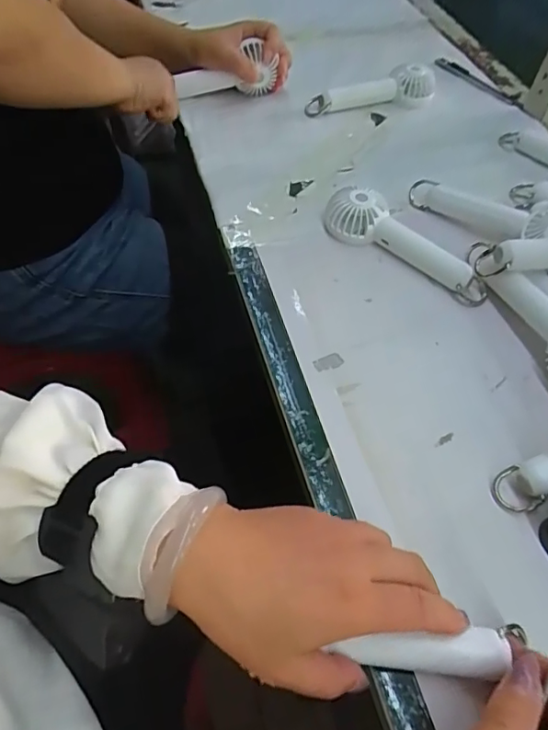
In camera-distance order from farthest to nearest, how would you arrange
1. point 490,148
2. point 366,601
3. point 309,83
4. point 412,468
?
point 309,83, point 490,148, point 412,468, point 366,601

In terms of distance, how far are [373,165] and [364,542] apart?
417 millimetres

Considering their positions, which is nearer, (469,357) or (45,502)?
(45,502)

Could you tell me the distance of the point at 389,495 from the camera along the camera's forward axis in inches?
13.97

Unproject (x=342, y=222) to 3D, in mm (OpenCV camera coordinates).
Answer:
(63, -132, 477)

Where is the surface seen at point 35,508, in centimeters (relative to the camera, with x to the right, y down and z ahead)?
(-12.5, 7.6, 27.1)

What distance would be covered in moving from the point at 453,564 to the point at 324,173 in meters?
0.40

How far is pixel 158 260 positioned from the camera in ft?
2.30

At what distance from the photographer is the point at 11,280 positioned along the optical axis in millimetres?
609

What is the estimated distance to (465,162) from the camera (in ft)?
1.88

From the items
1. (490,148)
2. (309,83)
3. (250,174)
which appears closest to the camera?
(250,174)

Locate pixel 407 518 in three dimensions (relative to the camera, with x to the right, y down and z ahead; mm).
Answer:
(90, 103, 348)

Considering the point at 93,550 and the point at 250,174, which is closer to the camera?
the point at 93,550

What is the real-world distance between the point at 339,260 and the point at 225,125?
0.25 metres

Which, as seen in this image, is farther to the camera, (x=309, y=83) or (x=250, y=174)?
(x=309, y=83)

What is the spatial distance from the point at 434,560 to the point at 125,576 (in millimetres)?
198

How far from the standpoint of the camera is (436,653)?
274 millimetres

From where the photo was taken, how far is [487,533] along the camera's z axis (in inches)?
13.37

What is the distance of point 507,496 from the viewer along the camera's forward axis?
0.35m

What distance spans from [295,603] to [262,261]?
307mm

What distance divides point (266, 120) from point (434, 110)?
201 mm

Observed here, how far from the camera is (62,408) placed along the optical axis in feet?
0.97

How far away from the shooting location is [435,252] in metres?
0.46
